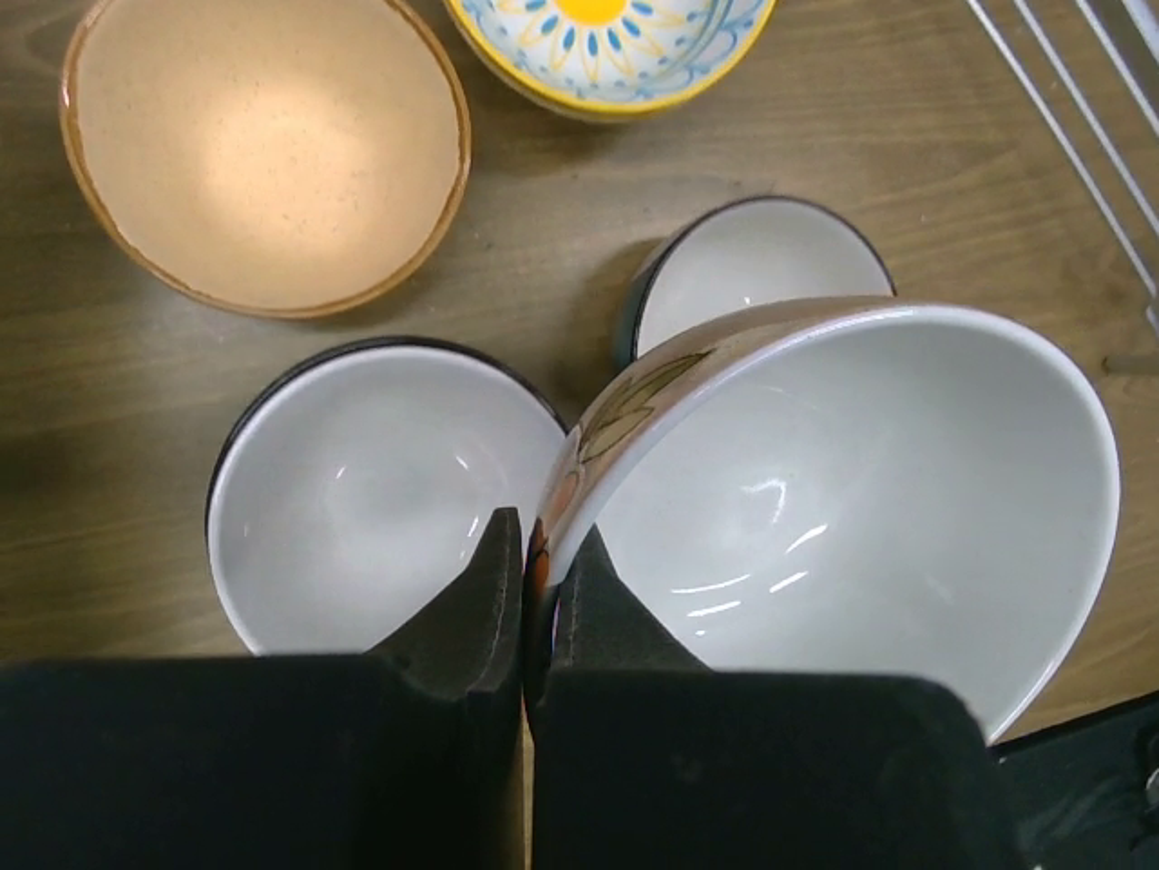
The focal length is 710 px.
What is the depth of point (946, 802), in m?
0.03
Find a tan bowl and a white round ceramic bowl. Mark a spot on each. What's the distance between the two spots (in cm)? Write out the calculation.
Tan bowl: at (272, 153), depth ≈ 25.9 cm
White round ceramic bowl: at (359, 481), depth ≈ 27.1 cm
Gap in the image plane ≈ 12.4 cm
Depth gap = 27.1 - 25.9 = 1.2 cm
Distance = √(gap in the image plane² + depth gap²) = √(12.4² + 1.2²) = 12.5 cm
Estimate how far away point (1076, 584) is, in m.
0.14
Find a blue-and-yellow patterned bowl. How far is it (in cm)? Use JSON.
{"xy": [589, 58], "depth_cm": 26.9}
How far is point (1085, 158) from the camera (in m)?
0.36
